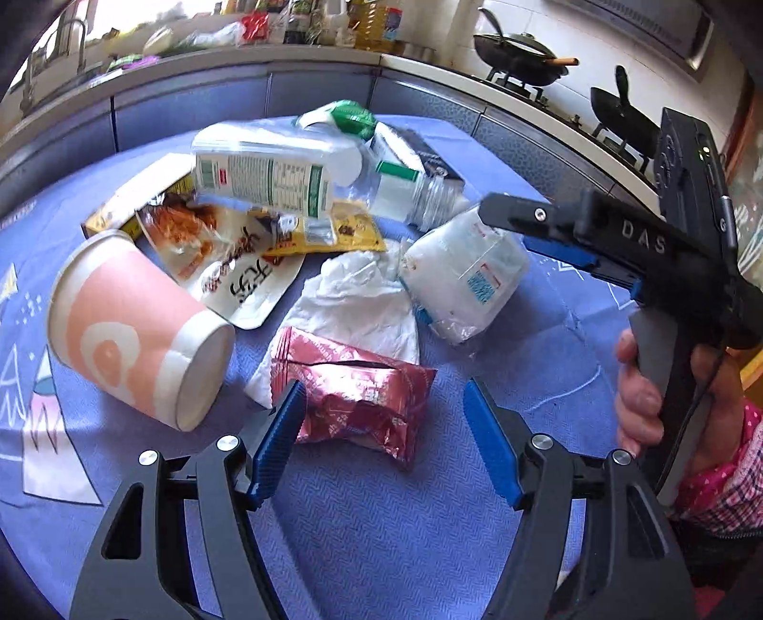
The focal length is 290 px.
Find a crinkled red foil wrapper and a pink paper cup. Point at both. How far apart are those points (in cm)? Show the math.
Crinkled red foil wrapper: at (366, 399), depth ~ 12.0 cm
Pink paper cup: at (160, 356), depth ~ 8.2 cm
Gap across the image ~ 7.5 cm
Depth gap = 12.0 - 8.2 = 3.8 cm
Total distance = sqrt(gap across the image**2 + depth gap**2) = sqrt(7.5**2 + 3.8**2) = 8.4 cm
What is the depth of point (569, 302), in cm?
24.0
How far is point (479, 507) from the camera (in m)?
0.13
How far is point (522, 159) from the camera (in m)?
0.61
